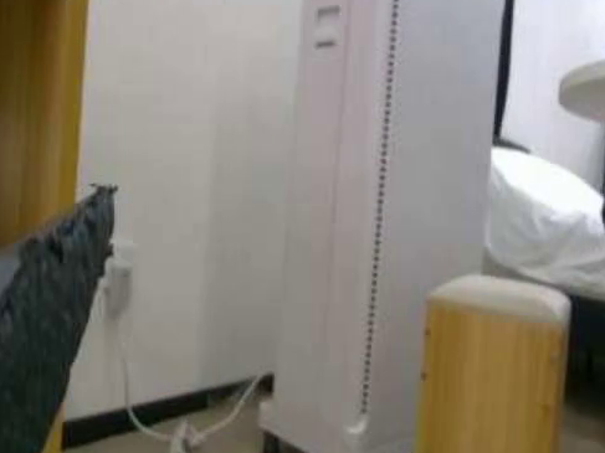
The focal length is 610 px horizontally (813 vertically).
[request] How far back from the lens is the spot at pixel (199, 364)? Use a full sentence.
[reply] The distance between the lens and the spot at pixel (199, 364) is 1.769 meters.
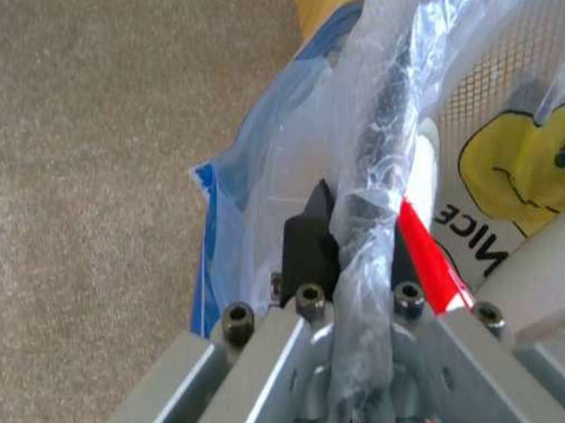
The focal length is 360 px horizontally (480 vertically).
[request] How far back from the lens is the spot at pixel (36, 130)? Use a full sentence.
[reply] The distance between the lens and the spot at pixel (36, 130) is 0.404 meters.
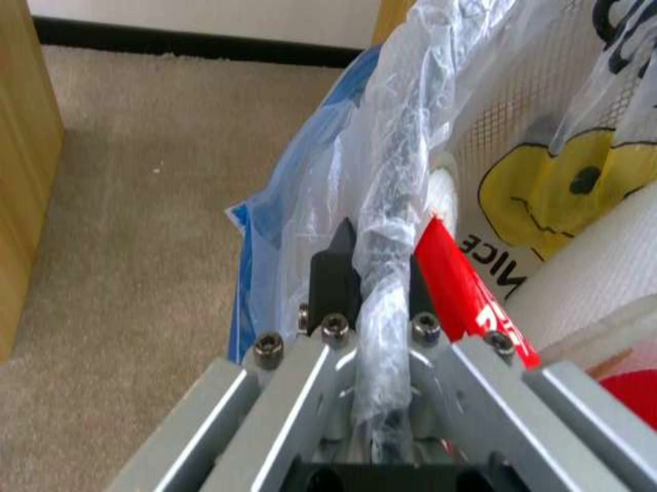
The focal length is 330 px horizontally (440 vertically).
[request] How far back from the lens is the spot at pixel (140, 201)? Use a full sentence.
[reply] The distance between the lens and the spot at pixel (140, 201) is 0.593 meters.
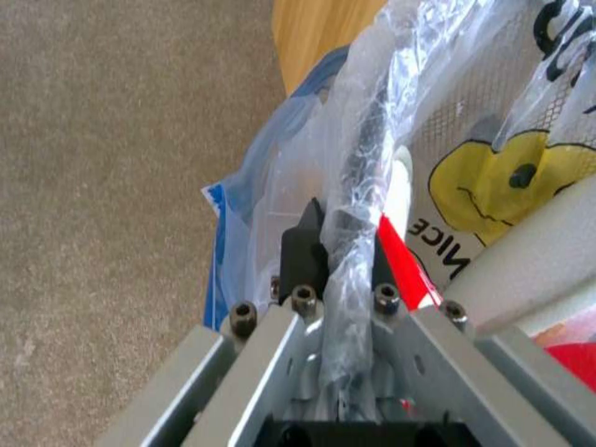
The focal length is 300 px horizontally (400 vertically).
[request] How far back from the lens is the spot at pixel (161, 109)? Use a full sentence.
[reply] The distance between the lens and the spot at pixel (161, 109) is 0.479 meters.
